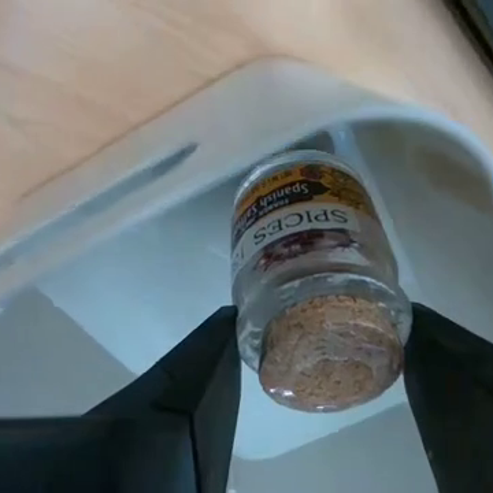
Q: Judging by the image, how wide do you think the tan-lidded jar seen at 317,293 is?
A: Around 3.6 cm
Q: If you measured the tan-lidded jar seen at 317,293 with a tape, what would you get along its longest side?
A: Around 6.5 cm
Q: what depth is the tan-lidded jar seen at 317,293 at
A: Around 8.7 cm
